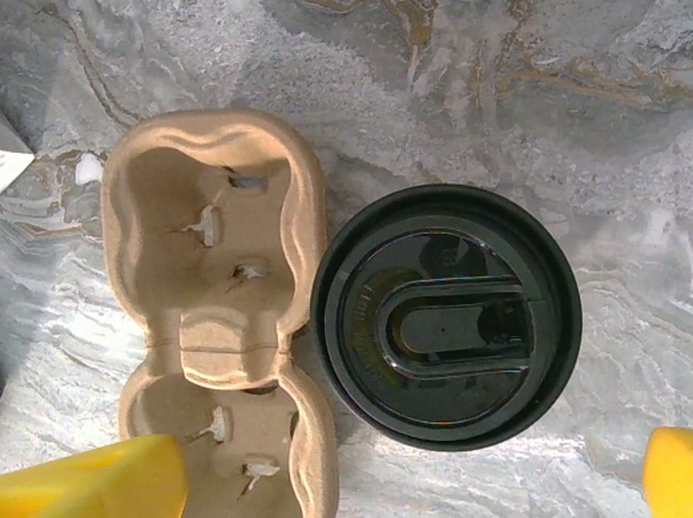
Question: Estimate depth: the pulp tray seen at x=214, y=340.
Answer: 235mm

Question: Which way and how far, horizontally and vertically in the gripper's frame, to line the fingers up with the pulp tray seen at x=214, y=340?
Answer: left 89mm; down 61mm

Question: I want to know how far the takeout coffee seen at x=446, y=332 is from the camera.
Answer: 156mm

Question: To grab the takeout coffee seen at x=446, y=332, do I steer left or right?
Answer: right

